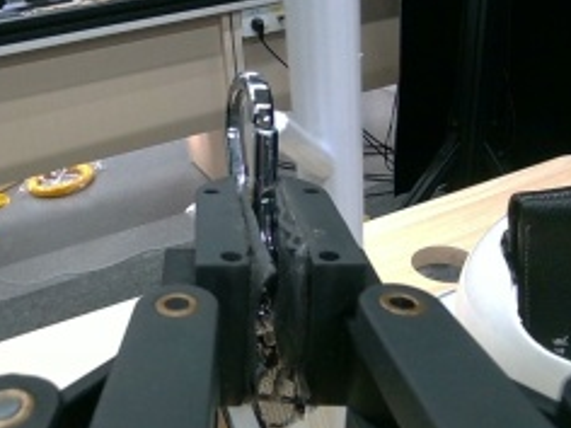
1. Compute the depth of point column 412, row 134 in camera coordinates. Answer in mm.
1468 millimeters.
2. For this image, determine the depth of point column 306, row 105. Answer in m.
0.120 meters.
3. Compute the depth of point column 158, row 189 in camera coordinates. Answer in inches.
79.3 inches.
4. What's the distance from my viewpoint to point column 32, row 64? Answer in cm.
124.2 centimeters.
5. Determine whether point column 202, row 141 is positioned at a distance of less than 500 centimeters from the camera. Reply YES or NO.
YES.
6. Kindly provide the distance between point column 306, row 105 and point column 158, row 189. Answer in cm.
196.1 centimeters.
